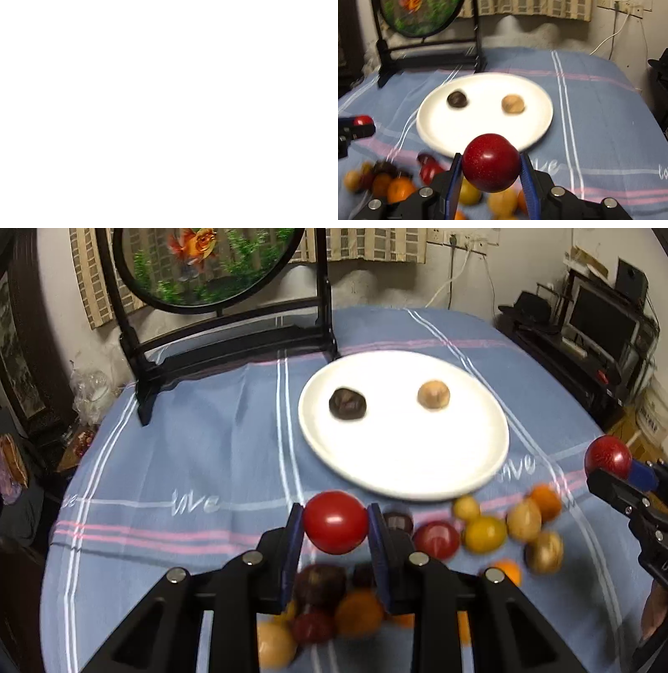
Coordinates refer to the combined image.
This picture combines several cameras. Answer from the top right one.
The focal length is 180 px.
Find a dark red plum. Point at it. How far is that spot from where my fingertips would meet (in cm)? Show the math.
Where the fingertips would meet: at (494, 162), depth ≈ 12.9 cm
Dark red plum: at (491, 162), depth ≈ 10.0 cm
Forward = object depth - fingertip depth = 10.0 - 12.9 = -2.9 cm
Right of the fingertips ≈ -0.2 cm
Down from the fingertips ≈ -0.8 cm
Straight-line distance = √(forward² + right² + down²) = √((-2.9)² + (-0.2)² + (-0.8)²) = 3.0 cm
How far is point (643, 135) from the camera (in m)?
0.26
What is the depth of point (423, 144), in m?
0.30
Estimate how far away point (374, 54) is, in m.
1.29
